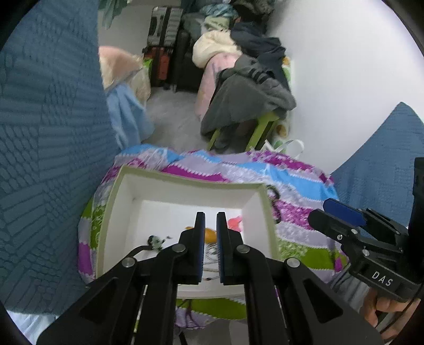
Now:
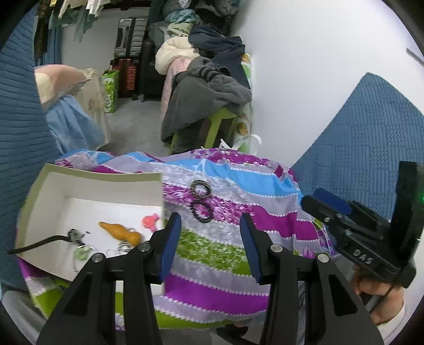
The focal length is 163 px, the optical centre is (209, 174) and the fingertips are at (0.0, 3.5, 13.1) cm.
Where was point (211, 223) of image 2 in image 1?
[280, 223]
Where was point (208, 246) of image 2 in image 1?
[281, 244]
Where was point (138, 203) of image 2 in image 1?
[219, 205]
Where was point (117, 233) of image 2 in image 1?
[206, 236]
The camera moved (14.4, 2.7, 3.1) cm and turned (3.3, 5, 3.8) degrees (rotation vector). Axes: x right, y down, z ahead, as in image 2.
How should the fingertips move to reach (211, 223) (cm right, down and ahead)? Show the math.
Match in image 1: (280, 223)
Lens distortion: too large to triangulate
Depth by eye ≈ 33.2 cm
Right of the camera ≈ 0.3 cm
Down from the camera ≈ 10.1 cm
Offset = (right, down, depth) − fingertips = (0.3, 10.1, 33.2) − (0.0, 3.5, 13.1) = (0.3, 6.6, 20.1) cm
Is that point where the fingertips would close? no
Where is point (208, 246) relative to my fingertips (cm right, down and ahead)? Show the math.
Match in image 1: (281, 244)
Lens distortion: too large to triangulate
Depth by eye ≈ 28.9 cm
Right of the camera ≈ -0.3 cm
Down from the camera ≈ 13.7 cm
Offset = (right, down, depth) − fingertips = (-0.3, 13.7, 28.9) − (0.0, 3.5, 13.1) = (-0.3, 10.2, 15.8) cm
Is that point where the fingertips would close? no
